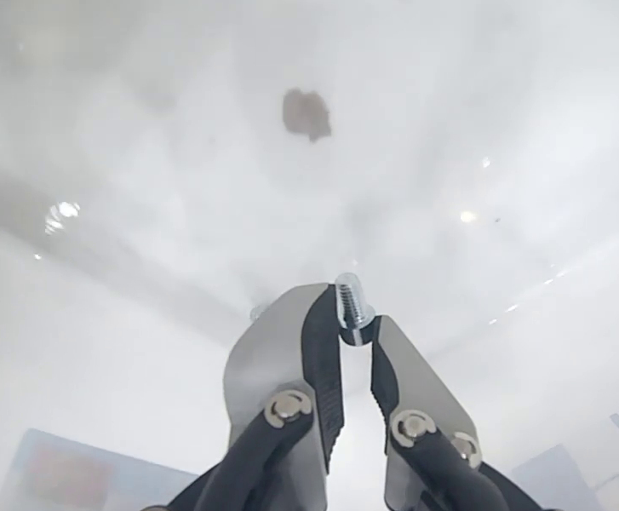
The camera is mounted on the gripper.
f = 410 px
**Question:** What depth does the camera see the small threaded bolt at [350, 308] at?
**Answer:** 12.9 centimetres

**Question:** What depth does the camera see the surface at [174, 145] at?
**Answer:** 11.5 centimetres

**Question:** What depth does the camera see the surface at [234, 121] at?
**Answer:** 11.2 centimetres

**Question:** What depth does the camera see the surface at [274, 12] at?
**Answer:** 9.9 centimetres

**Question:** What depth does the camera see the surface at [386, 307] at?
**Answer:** 15.6 centimetres

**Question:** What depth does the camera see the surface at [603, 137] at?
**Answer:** 11.9 centimetres

